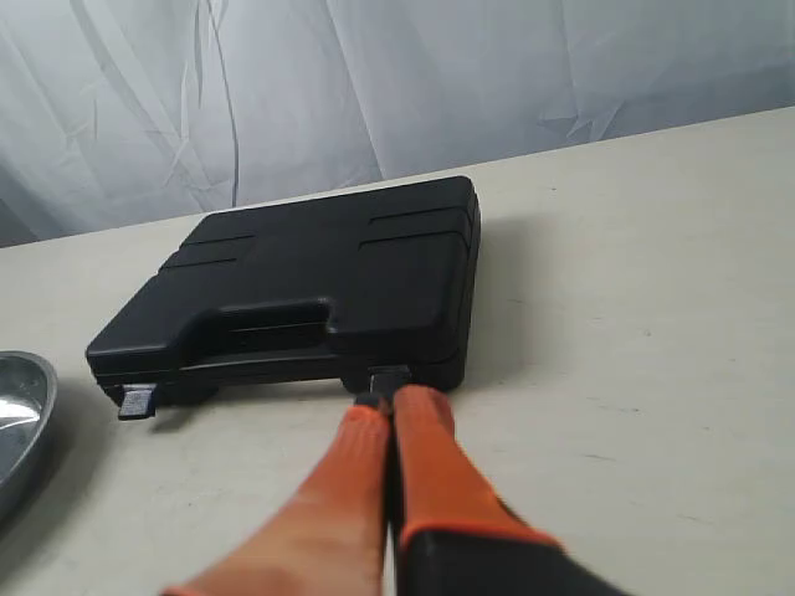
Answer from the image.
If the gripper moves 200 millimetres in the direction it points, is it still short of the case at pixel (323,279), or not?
Yes
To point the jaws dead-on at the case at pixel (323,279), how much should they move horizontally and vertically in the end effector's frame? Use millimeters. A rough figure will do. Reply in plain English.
To line the gripper up with the case at pixel (323,279) in its own frame, it should move 48 millimetres to the left and 87 millimetres down.
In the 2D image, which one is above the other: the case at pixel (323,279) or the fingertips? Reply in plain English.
In the 2D image, the case at pixel (323,279) is above the fingertips.
